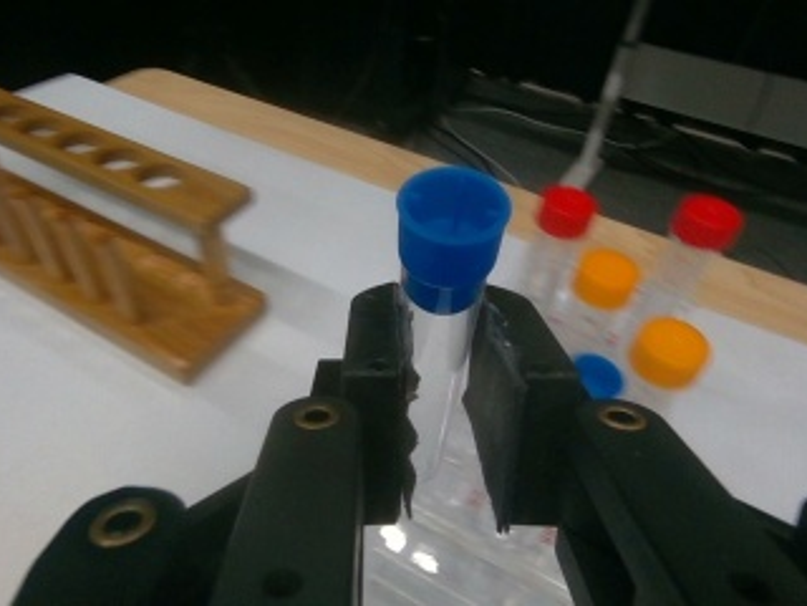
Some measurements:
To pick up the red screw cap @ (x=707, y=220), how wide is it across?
2.2 centimeters
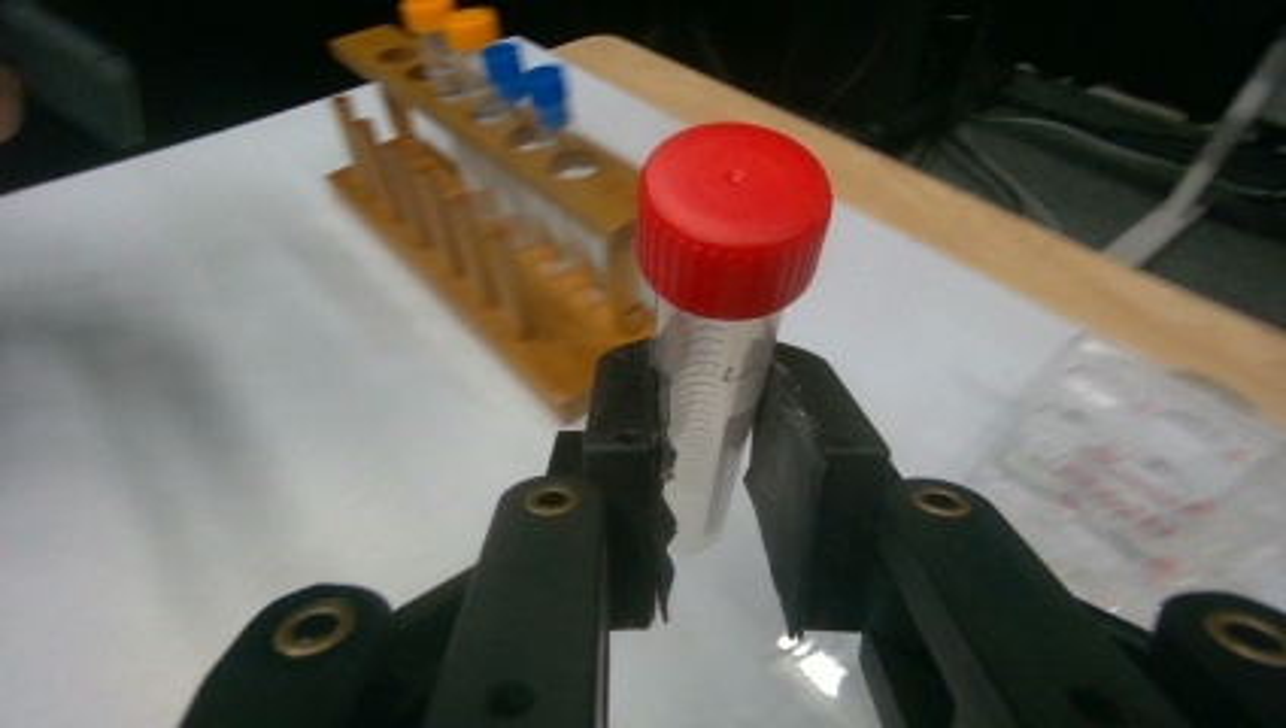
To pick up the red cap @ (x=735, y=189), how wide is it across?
1.7 centimeters
